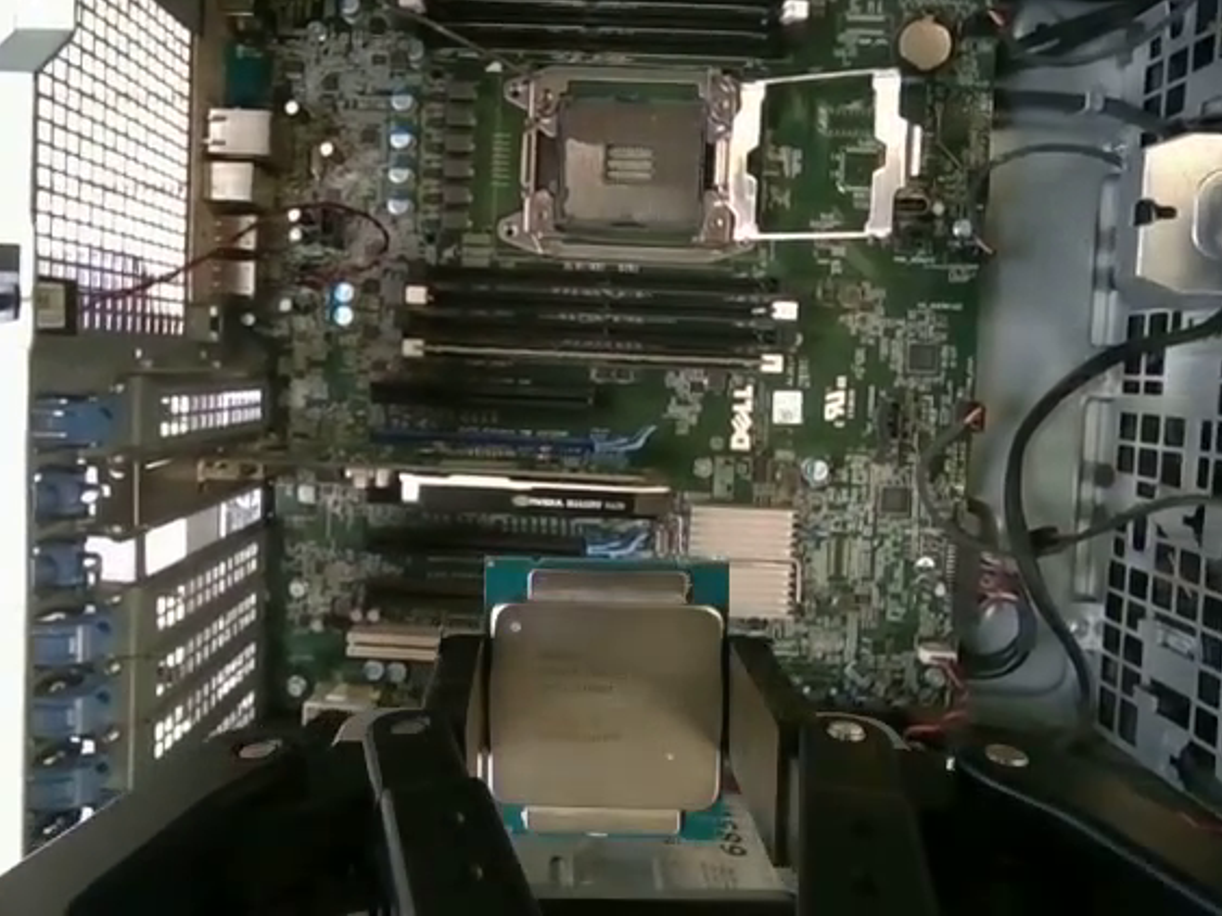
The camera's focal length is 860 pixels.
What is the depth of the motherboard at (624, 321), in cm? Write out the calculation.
Physical size: about 29.1 cm
Opposite edges: (257, 321), (973, 321)
Size in the image = 973 - 257 = 716 px
Depth = focal length * physical size / size in the image = 860 * 29.1 / 716 = 35.0 cm
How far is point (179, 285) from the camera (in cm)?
31.2
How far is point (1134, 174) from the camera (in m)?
0.266
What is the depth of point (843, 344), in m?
0.347
